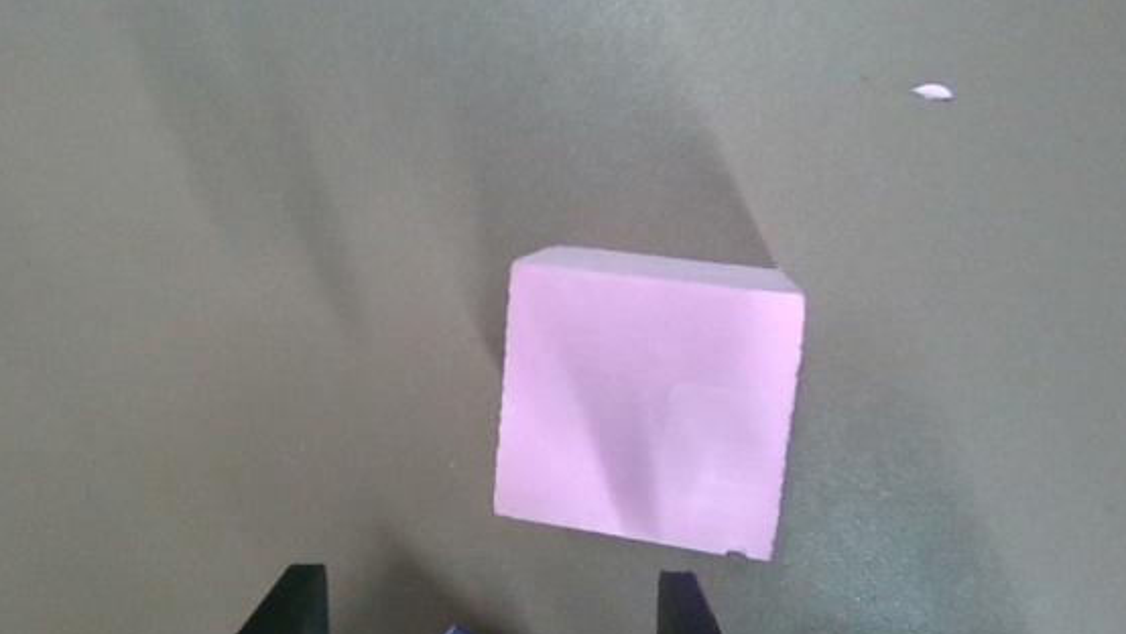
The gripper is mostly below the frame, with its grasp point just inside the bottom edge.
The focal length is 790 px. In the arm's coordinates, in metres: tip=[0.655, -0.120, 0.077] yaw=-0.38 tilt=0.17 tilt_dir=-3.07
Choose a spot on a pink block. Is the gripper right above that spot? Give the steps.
Pink block: at (649, 366)
Going straight down, the gripper lands at: (548, 486)
Offset right in the image: about 0.032 m
Offset up in the image: about 0.052 m
Image right, in the arm's axes = (cos(yaw), sin(yaw)) = (cos(-0.38), sin(-0.38)) = (0.929, -0.371)
Image up, in the arm's axes = (-sin(yaw), cos(yaw)) = (0.371, 0.929)
Move = offset right * image right + offset up * image up = 0.032 * (0.929, -0.371) + 0.052 * (0.371, 0.929) = (0.049, 0.036) m
Goal = tip + move = (0.655, -0.120) + (0.049, 0.036) = (0.704, -0.084) m
Length of the move = sqrt(0.049^2 + 0.036^2) = 0.061 m
Lined up (within 0.02 m)? 0.061 >= 0.02, so no
